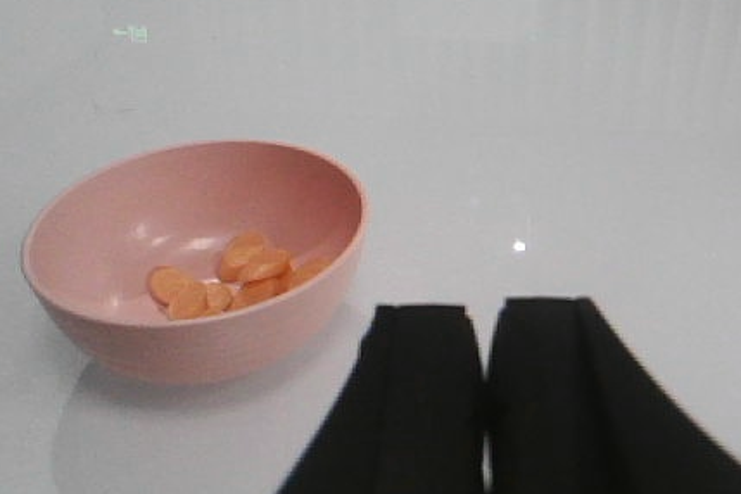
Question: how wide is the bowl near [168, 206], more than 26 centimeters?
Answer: Nope.

